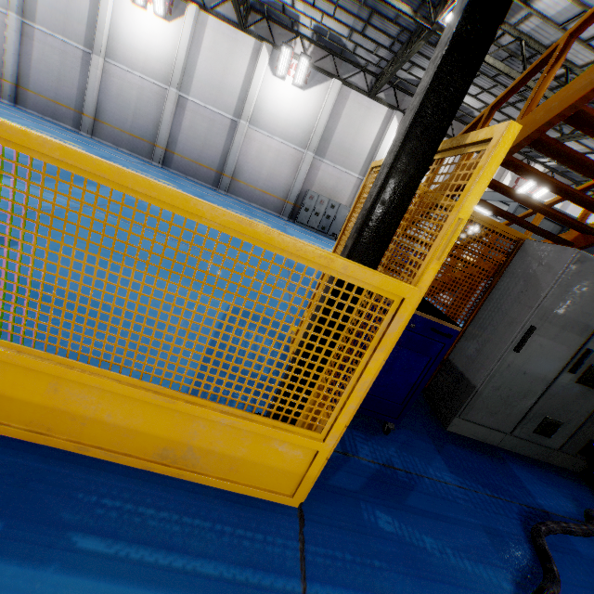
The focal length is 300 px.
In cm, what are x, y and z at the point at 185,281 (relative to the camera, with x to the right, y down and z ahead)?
(-157, -21, 417)

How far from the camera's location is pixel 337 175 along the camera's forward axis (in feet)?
59.6

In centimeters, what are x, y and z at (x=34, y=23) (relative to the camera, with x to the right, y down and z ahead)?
(-1335, -1392, 1512)

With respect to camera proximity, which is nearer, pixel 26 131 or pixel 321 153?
pixel 26 131

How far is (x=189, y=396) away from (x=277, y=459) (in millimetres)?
632

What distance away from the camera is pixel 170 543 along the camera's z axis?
1.41 meters

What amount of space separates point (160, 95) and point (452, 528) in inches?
827

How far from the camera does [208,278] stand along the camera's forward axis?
4.61 meters

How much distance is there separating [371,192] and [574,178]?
24991 mm

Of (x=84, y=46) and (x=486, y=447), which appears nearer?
(x=486, y=447)

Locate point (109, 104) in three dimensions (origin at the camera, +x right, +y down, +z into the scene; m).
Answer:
(-10.40, -10.66, 16.44)

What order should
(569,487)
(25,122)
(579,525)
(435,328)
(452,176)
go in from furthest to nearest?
(25,122)
(452,176)
(569,487)
(579,525)
(435,328)

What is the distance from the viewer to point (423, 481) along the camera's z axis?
2453mm

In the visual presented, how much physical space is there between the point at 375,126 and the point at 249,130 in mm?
7344

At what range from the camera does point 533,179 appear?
3688 mm

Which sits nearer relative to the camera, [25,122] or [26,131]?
[26,131]

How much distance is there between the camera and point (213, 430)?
1.62 meters

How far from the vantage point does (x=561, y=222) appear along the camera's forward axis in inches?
164

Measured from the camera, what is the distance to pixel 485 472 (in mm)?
2896

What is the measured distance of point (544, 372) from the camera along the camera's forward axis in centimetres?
308

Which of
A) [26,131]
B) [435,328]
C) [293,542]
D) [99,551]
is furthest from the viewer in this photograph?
[435,328]

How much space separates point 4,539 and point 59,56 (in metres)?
22.8

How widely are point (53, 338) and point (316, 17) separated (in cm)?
1777
